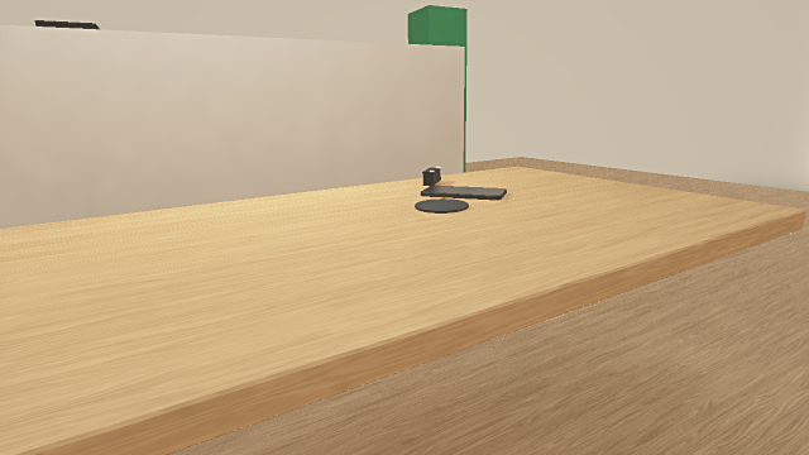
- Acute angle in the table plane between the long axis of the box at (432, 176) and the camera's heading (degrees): 19
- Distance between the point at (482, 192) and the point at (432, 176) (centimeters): 14.5
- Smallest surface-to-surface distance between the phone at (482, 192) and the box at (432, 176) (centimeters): 3.6
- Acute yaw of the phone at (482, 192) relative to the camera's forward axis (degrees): 68
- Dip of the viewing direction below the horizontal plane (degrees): 16
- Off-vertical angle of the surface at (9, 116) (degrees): 0
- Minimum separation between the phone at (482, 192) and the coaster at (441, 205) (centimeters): 2.4
